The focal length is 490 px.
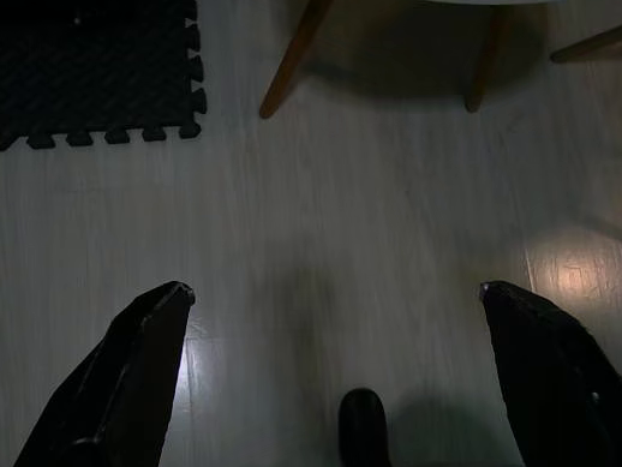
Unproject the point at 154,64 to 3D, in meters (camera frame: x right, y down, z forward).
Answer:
(-0.237, -0.256, 0.740)

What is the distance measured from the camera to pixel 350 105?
0.799 metres

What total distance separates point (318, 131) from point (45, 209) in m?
0.420

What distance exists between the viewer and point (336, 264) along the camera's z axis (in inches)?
29.56

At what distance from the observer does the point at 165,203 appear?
719 mm

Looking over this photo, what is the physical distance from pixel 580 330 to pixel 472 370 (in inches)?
28.92

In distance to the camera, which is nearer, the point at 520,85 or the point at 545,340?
the point at 545,340

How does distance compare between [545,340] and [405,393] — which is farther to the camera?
[405,393]

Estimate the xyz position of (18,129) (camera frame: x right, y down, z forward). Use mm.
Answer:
(-411, -147, 681)

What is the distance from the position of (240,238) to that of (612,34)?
26.83 inches

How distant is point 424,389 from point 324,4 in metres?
0.557

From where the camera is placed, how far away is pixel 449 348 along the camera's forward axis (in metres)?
0.761

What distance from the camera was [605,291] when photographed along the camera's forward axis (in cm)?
83.6

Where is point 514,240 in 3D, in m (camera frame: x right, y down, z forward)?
(0.338, 0.012, 0.818)

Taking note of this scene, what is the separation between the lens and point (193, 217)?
723 mm

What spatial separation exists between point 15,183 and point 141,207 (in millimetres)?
174

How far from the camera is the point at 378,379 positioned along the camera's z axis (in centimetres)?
73.0

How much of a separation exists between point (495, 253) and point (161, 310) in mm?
787

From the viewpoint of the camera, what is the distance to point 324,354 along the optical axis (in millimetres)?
721

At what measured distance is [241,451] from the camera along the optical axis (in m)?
0.671
